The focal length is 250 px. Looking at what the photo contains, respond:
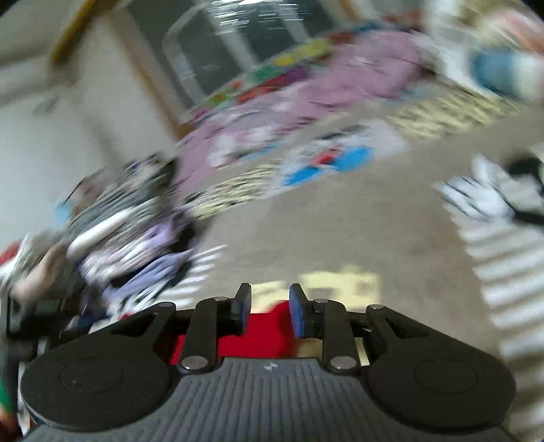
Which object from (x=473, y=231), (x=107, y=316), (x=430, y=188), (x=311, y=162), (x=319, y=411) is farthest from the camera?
(x=311, y=162)

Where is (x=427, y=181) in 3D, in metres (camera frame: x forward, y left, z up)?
(0.241, -0.178, 0.055)

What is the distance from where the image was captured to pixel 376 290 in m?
0.169

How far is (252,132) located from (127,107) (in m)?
1.289

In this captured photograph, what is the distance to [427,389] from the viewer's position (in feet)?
0.133

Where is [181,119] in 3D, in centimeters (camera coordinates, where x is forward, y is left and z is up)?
(164.3, 64.3, 80.8)

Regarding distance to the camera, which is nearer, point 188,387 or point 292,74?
point 188,387

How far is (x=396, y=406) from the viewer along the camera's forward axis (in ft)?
0.125

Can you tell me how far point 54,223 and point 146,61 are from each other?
4.479 ft

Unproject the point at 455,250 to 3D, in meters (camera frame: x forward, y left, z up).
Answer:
(0.152, -0.140, -0.015)

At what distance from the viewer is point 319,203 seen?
332 millimetres

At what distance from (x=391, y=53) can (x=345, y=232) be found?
1.042 meters

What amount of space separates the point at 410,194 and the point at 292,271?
151 millimetres

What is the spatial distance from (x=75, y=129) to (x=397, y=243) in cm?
248.9

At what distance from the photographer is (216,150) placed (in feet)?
4.197

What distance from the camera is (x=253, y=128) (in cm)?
118.1

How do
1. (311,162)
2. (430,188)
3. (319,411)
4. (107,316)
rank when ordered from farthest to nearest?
(311,162)
(107,316)
(430,188)
(319,411)

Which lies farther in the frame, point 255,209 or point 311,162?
point 311,162

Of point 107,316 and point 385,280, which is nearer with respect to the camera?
point 385,280

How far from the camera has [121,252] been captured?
0.410 meters

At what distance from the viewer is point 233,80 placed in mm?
1377

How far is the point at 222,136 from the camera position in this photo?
1294 mm

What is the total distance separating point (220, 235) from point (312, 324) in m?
0.347
